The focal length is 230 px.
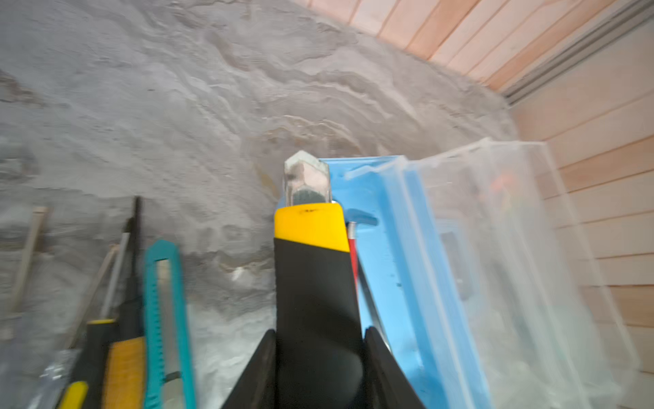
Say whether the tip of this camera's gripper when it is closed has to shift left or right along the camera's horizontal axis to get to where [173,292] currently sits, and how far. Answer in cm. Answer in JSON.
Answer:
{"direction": "left", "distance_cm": 12.1}

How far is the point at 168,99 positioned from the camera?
0.237m

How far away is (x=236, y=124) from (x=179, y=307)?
0.181 meters

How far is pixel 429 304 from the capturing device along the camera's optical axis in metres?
0.193

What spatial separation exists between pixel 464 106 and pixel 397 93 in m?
0.185

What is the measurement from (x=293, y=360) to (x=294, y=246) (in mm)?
36

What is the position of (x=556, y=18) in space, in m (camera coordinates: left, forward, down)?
(-0.458, 0.444, -0.350)

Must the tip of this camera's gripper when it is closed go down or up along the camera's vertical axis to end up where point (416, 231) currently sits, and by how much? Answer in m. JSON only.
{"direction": "up", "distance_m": 0.034}

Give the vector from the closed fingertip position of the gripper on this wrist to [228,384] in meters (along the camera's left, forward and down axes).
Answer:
(0.077, 0.101, 0.087)

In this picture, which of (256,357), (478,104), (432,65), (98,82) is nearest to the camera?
(256,357)

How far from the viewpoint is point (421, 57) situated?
1.628 feet

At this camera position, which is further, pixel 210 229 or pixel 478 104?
pixel 478 104

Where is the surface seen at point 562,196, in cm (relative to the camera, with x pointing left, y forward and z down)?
(-54.9, 51.8, -3.1)

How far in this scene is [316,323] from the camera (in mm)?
81

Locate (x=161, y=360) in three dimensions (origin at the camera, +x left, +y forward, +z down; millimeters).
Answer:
(121, 175, 107)

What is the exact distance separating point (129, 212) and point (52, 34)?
174 mm

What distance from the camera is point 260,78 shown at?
11.38 inches

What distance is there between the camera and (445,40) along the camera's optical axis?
46.6cm

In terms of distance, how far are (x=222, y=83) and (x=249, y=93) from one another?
1.18 inches

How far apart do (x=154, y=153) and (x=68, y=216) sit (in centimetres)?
7.9

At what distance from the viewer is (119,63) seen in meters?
0.227

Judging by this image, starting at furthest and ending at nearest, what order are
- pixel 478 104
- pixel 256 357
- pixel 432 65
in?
pixel 478 104 > pixel 432 65 > pixel 256 357

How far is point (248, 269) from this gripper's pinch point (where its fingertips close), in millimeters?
149

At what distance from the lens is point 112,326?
16.8cm

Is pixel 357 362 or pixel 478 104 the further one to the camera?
pixel 478 104

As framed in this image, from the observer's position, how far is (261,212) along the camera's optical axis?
24.5cm

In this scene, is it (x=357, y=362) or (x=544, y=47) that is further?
(x=544, y=47)
